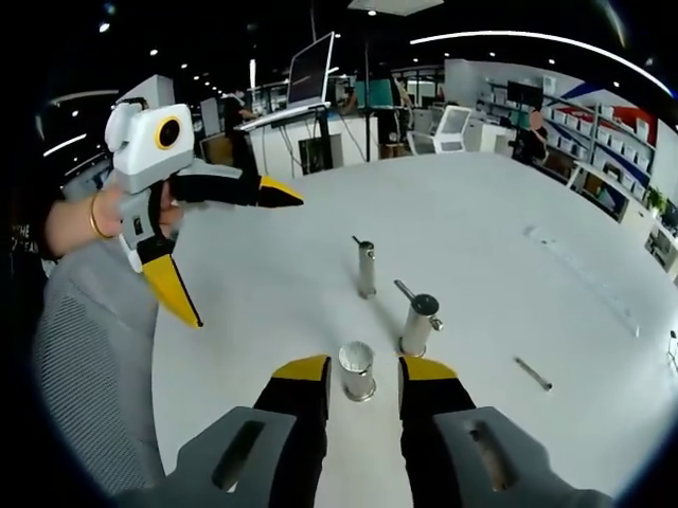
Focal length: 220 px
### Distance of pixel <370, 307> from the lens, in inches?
8.6

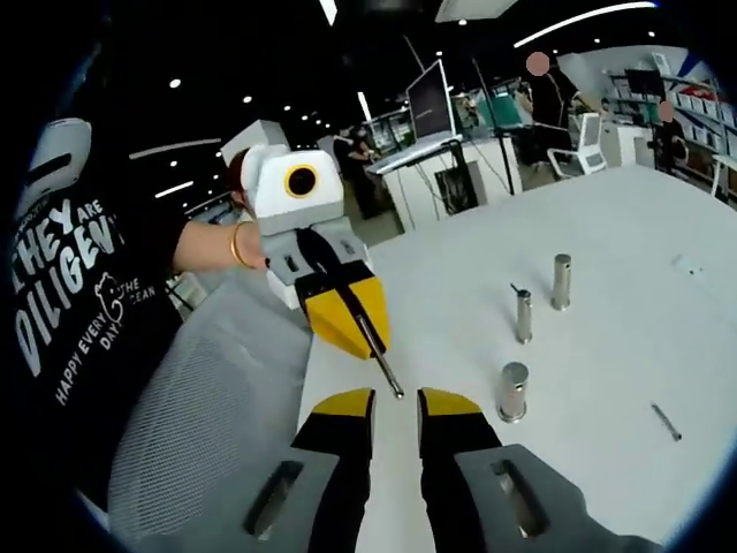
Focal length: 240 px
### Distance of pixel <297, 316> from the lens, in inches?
15.5

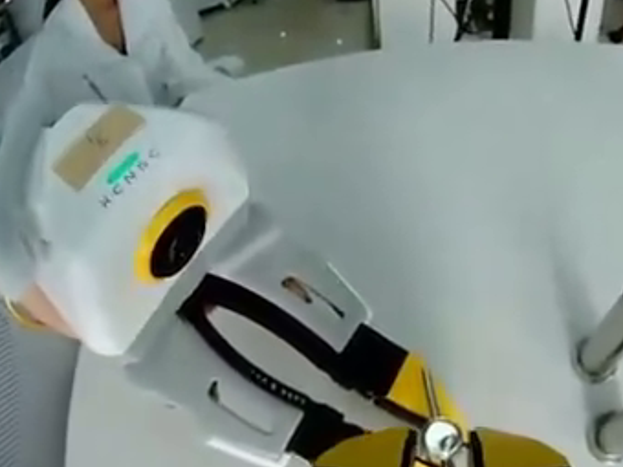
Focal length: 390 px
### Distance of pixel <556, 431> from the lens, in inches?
5.3

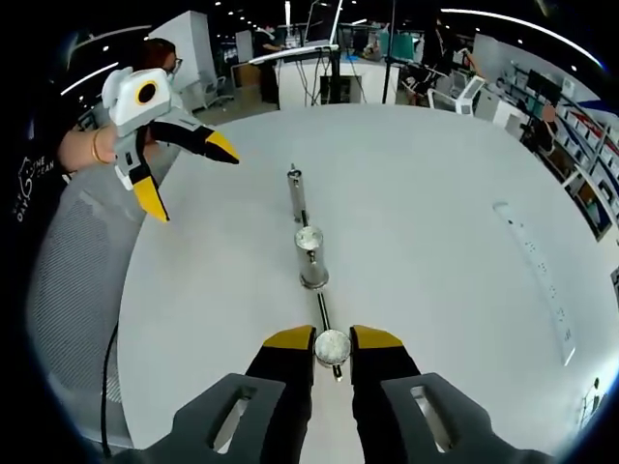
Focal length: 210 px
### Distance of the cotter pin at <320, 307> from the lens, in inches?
6.6

